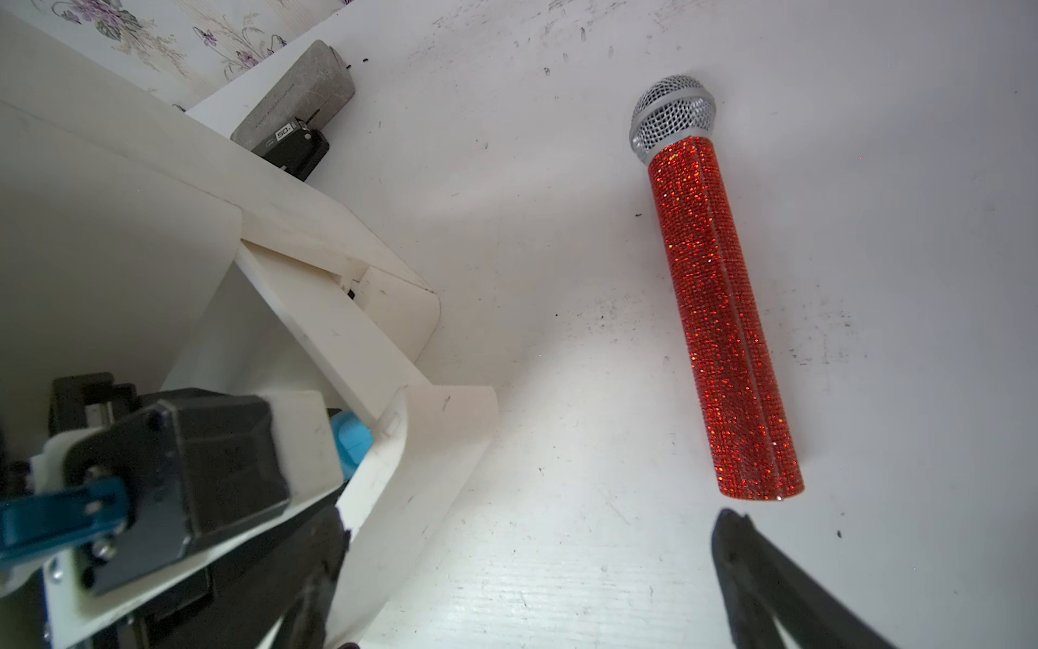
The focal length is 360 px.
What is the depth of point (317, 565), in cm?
8.4
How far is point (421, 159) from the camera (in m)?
0.35
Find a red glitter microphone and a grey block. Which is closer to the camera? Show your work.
Red glitter microphone: pixel (672, 123), depth ≈ 21.6 cm
Grey block: pixel (311, 91), depth ≈ 39.2 cm
Comparison: 21.6 < 39.2
Answer: red glitter microphone
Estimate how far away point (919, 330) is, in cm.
19.1
